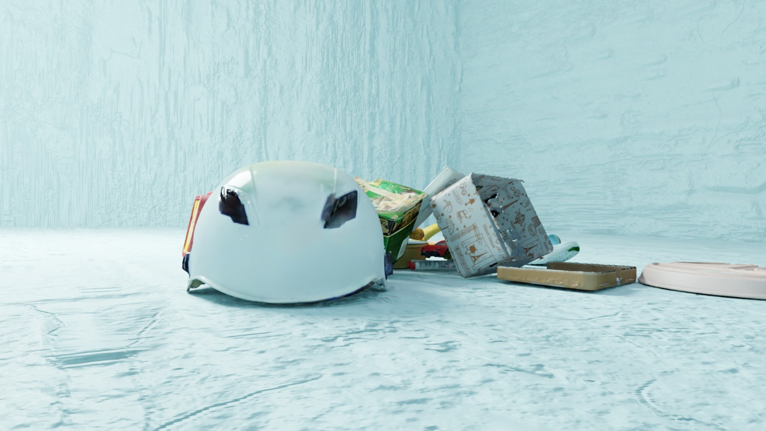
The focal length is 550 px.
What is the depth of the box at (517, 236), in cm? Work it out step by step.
Opposite edges: (448, 245), (635, 268)
Actual size ≈ 26.6 cm
Size in pixels = √((635 − 448)² + (268 − 245)²) = 188 px
Depth = focal length × actual size ÷ size in pixels = 550 × 26.6 ÷ 188 = 77.8 cm
